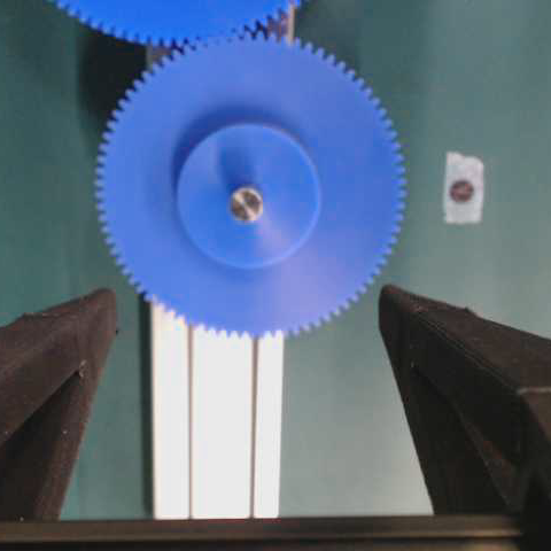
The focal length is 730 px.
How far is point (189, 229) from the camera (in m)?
0.279
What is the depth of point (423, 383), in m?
0.143
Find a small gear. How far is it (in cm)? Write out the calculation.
Location: (251, 161)
Edge pixels: (97, 172), (401, 200)
Apparent span = sqrt((401 - 97)**2 + (200 - 172)**2) = 305 px
Physical span ~ 11.8 cm
Depth = focal length * physical span / apparent span = 730 * 11.8 / 305 = 28.2 cm
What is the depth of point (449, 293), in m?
0.348
